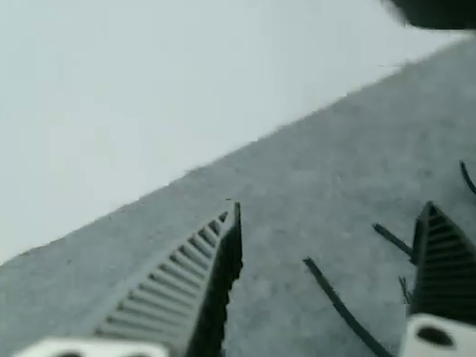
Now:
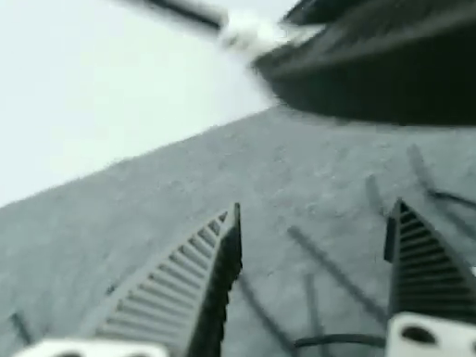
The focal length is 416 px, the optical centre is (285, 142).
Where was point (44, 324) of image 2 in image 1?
hidden
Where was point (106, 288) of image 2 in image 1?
hidden
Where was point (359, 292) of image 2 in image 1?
hidden
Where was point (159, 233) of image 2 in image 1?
hidden
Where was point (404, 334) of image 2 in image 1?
on the gripper
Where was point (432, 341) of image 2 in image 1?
on the gripper
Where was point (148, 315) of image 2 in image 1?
on the gripper
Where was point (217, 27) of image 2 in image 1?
moved
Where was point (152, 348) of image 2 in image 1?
on the gripper
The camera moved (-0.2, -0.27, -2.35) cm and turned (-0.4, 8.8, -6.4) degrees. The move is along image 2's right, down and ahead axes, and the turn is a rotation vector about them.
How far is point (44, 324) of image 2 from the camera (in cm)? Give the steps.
In image 1: hidden, so can't triangulate
Depth by eye ~ 30.1 cm
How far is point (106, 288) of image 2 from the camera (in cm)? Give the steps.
In image 1: hidden, so can't triangulate
Depth by eye ~ 32.3 cm
